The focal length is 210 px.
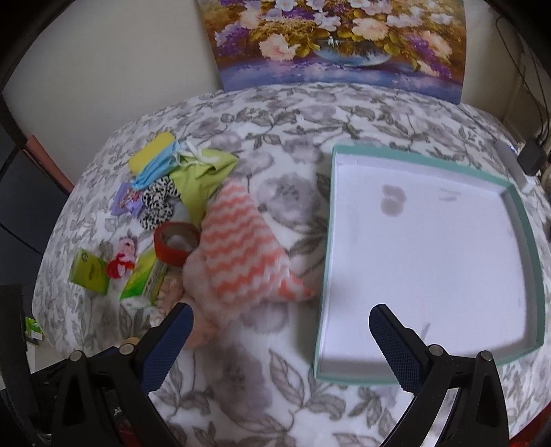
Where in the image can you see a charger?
(532, 155)

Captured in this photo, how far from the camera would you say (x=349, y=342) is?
0.510 feet

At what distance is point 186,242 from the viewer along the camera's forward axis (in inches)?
9.04

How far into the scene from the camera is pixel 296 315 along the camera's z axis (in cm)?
17.5

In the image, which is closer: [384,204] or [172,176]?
[384,204]

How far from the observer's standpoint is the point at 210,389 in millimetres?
153

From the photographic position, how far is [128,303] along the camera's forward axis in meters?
0.172

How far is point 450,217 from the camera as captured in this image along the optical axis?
182 millimetres

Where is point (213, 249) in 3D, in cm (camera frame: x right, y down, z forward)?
(-5.6, 0.6, 17.4)

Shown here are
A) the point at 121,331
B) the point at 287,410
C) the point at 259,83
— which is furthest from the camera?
the point at 259,83

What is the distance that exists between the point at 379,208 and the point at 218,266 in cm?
16.8

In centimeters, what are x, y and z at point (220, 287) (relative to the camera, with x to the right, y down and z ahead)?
(-4.5, 3.5, 15.6)

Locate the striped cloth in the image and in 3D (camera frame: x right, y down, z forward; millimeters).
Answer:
(241,248), at (-30, 5, 170)

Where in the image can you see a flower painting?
(338, 38)

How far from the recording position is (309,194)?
230 mm

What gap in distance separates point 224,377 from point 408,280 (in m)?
0.190

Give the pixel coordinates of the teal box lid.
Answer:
(527, 234)

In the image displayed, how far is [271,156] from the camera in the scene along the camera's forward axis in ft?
0.879

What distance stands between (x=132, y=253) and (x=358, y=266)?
263 mm

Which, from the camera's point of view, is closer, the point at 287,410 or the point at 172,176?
the point at 287,410

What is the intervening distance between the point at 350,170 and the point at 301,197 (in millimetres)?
69
